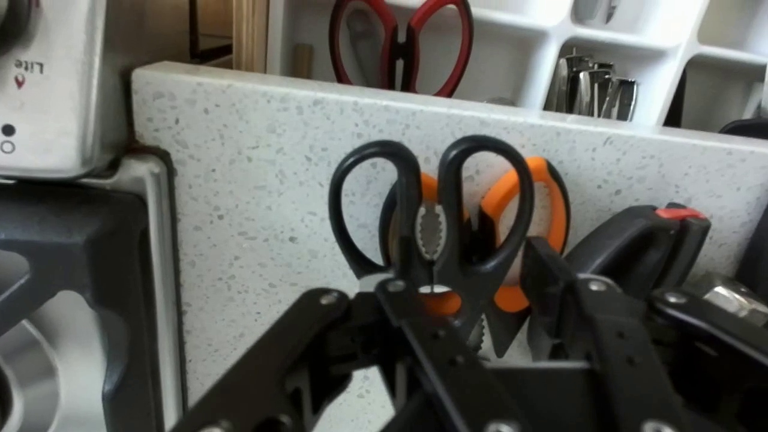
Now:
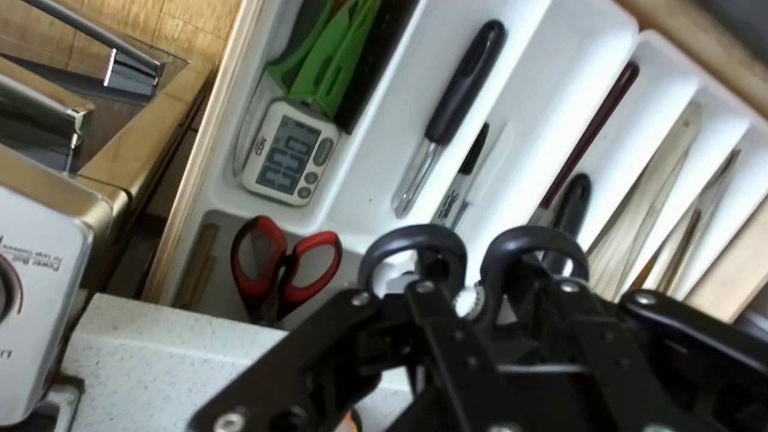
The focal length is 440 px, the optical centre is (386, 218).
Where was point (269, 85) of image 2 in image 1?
out of view
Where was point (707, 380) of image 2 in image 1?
on the gripper
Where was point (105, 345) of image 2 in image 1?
[178, 87]
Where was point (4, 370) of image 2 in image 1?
[42, 90]
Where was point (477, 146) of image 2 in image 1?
out of view
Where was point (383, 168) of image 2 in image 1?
out of view
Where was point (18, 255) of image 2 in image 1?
out of view
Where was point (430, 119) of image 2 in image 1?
out of view
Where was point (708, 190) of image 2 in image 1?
out of view
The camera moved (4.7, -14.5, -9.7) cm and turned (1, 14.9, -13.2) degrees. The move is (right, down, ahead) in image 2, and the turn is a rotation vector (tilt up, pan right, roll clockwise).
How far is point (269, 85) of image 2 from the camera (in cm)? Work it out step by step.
Same point in image 1: out of view, so can't triangulate
Depth ≈ 35.0 cm
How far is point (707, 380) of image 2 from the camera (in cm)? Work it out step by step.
Same point in image 1: it moves with the camera, so can't triangulate
Depth ≈ 10.0 cm
